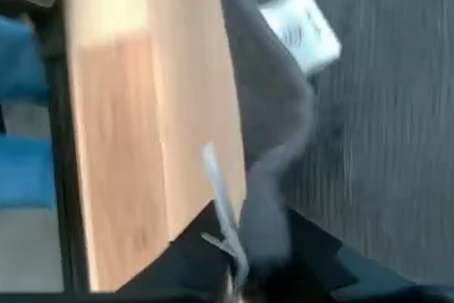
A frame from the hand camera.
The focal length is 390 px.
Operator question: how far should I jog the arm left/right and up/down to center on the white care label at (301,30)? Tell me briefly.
Shift it 2.1cm to the right and 4.7cm up.
